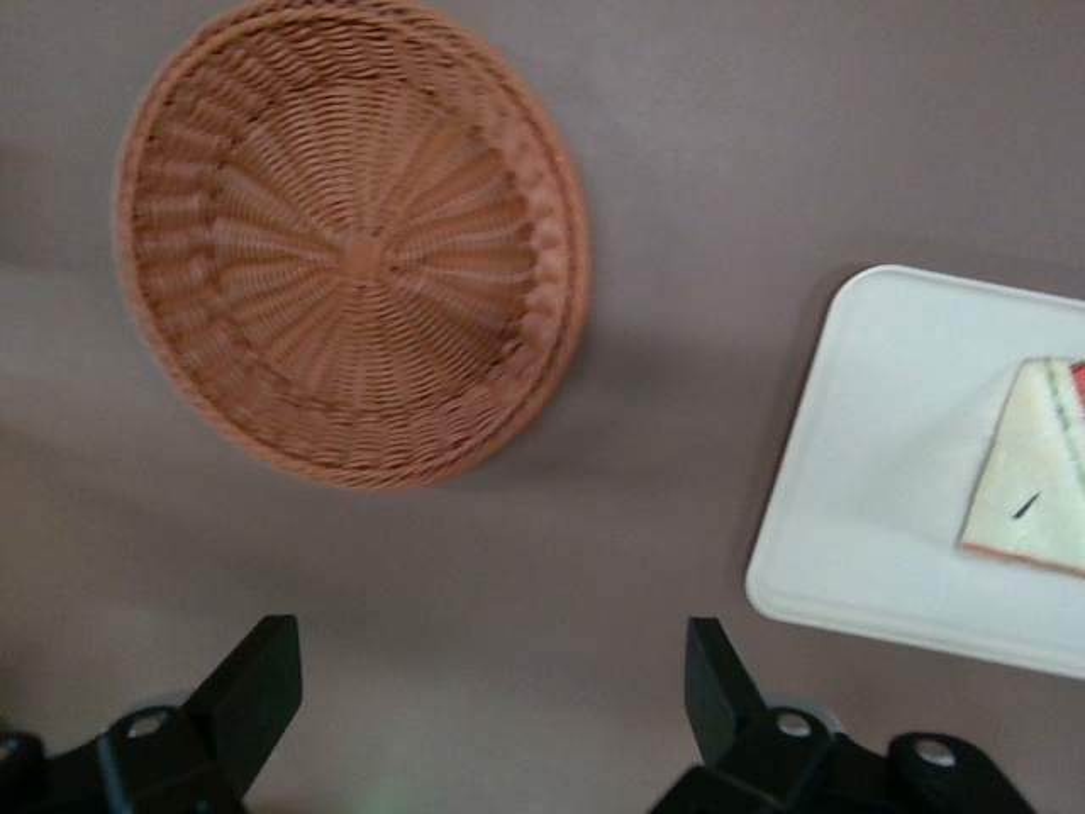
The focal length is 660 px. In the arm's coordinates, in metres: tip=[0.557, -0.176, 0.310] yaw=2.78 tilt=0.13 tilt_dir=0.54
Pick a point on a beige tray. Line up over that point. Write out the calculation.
Beige tray: at (863, 458)
Going straight down, the gripper lands at: (562, 374)
Offset right in the image ≈ 0.210 m
Offset up in the image ≈ -0.058 m
Image right, in the arm's axes = (cos(yaw), sin(yaw)) = (cos(2.78), sin(2.78)) = (-0.935, 0.354)
Image up, in the arm's axes = (-sin(yaw), cos(yaw)) = (-0.354, -0.935)
Move = offset right * image right + offset up * image up = 0.210 * (-0.935, 0.354) + (-0.058) * (-0.354, -0.935) = (-0.176, 0.129) m
Target = tip + move = (0.557, -0.176) + (-0.176, 0.129) = (0.381, -0.047) m
Length of the move = sqrt((-0.176)^2 + 0.129^2) = 0.218 m
Lined up already (within 0.02 m)? 0.218 >= 0.02, so no
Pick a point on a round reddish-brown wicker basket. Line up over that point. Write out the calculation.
Round reddish-brown wicker basket: at (355, 238)
Going straight down, the gripper lands at: (562, 374)
Offset right in the image ≈ -0.137 m
Offset up in the image ≈ 0.093 m
Image right, in the arm's axes = (cos(yaw), sin(yaw)) = (cos(2.78), sin(2.78)) = (-0.935, 0.354)
Image up, in the arm's axes = (-sin(yaw), cos(yaw)) = (-0.354, -0.935)
Move = offset right * image right + offset up * image up = -0.137 * (-0.935, 0.354) + 0.093 * (-0.354, -0.935) = (0.095, -0.135) m
Target = tip + move = (0.557, -0.176) + (0.095, -0.135) = (0.652, -0.311) m
Length of the move = sqrt(0.095^2 + (-0.135)^2) = 0.165 m
Lined up already (within 0.02 m)? 0.165 >= 0.02, so no
